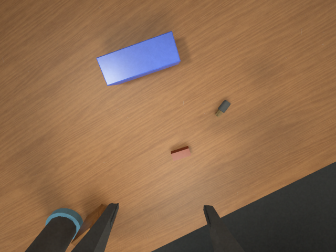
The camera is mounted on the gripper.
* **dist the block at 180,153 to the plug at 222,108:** 14 cm
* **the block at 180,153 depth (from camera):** 41 cm
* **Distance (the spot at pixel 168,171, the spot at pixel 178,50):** 28 cm
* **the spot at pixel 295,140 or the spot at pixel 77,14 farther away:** the spot at pixel 295,140
